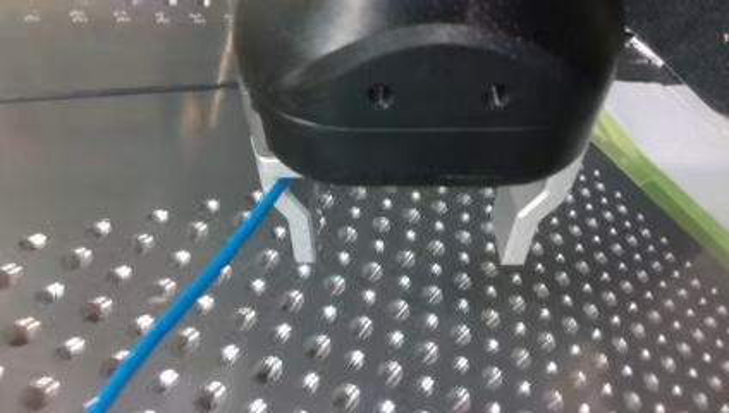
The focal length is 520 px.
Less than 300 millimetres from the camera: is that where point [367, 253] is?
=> yes
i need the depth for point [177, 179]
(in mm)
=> around 208 millimetres
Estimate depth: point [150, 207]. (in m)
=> around 0.195 metres
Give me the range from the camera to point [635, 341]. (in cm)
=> around 25.6 centimetres
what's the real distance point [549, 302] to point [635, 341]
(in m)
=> around 0.049 metres
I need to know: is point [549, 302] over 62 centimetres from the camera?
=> no
